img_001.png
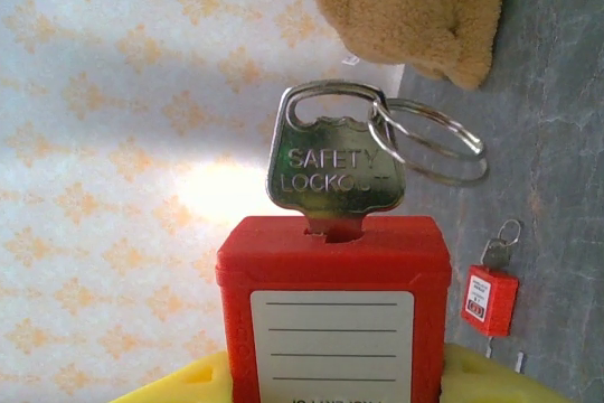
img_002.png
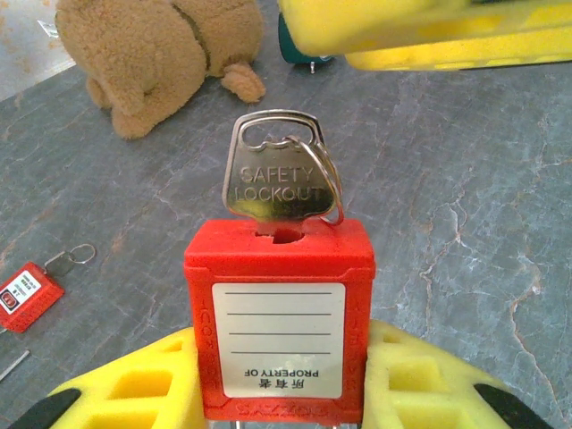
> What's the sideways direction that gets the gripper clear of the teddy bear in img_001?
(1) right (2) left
2
